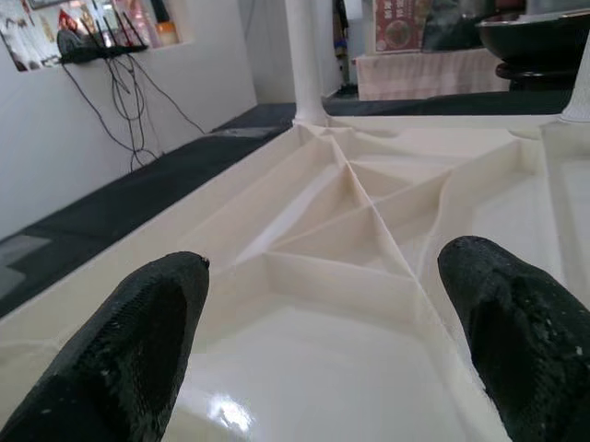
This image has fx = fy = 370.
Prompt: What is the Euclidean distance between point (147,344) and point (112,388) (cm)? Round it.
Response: 1 cm

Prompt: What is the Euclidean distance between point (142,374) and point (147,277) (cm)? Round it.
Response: 2 cm

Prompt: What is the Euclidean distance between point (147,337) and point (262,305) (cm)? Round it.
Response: 15 cm

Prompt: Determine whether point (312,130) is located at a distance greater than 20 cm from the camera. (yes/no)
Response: yes

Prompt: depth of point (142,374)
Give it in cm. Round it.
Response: 7 cm

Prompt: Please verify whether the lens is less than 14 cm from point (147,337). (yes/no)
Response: yes

